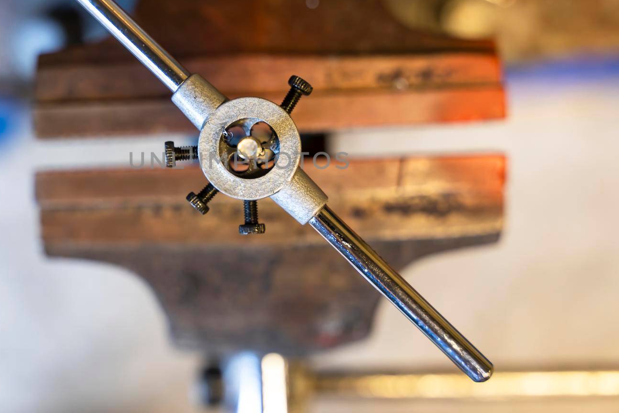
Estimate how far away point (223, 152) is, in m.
0.313
